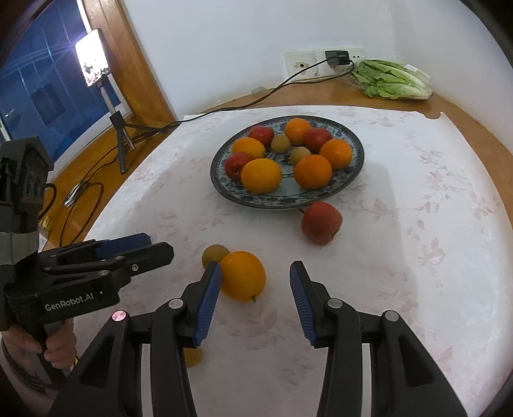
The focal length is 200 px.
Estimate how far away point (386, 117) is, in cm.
24.4
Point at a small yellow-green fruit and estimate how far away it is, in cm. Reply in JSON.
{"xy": [214, 252], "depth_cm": 14.7}
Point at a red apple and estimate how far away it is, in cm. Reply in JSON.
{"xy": [321, 222], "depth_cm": 13.6}
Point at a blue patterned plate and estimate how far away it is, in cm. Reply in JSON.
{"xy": [289, 196], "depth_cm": 18.4}
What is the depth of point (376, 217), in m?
0.151
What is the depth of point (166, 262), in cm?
14.4
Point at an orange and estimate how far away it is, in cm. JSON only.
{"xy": [312, 171], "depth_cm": 16.2}
